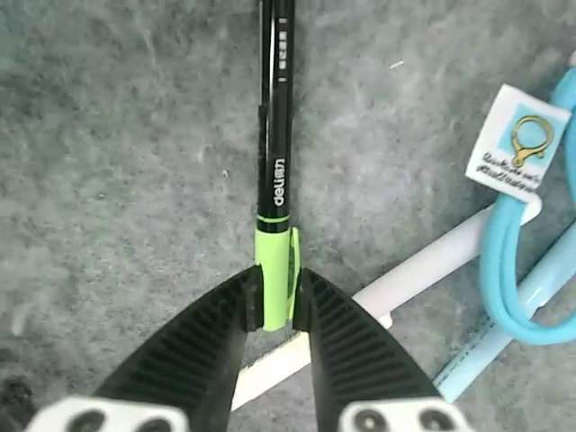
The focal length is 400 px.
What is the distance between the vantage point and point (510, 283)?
0.134 meters

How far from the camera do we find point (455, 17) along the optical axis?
121mm

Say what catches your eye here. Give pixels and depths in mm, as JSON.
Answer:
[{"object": "light blue pen", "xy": [481, 358], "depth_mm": 159}, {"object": "black pen", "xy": [274, 127], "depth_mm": 114}, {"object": "green cap", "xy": [274, 270], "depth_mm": 130}, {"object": "white tag", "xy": [517, 139], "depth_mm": 122}, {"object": "white pen", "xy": [432, 266], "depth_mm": 141}]

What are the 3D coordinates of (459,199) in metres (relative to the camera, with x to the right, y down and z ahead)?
(0.057, -0.006, 0.142)

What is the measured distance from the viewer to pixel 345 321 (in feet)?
0.348

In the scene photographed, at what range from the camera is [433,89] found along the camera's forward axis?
0.128 metres

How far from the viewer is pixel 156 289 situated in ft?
0.502

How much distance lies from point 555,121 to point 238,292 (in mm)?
107

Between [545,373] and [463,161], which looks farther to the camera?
[545,373]

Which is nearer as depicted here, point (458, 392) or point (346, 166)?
point (346, 166)

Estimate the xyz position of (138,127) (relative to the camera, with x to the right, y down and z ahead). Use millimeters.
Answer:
(-51, -29, 130)

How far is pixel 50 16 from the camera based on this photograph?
0.118 m

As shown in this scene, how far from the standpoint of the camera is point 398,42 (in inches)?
4.83

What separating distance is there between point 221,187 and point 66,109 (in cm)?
5.3

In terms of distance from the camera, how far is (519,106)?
121mm

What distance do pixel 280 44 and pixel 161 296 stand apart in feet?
0.328

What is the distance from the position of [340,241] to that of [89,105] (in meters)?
0.094
